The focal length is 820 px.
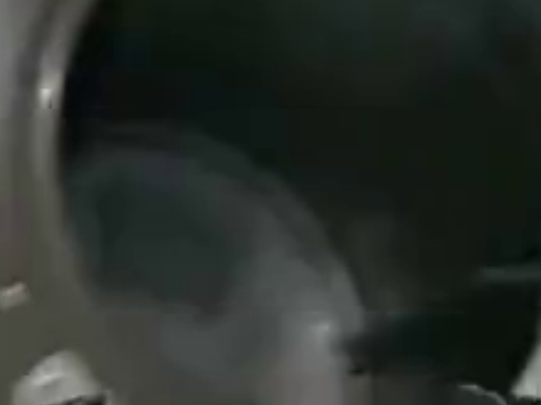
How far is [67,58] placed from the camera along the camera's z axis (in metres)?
0.45

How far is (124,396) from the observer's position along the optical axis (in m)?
0.38

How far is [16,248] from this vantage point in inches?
15.53

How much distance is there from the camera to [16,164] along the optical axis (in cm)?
40.6

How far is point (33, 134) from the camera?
413mm

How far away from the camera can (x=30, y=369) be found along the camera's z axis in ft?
1.24

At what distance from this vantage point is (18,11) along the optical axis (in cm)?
44.0
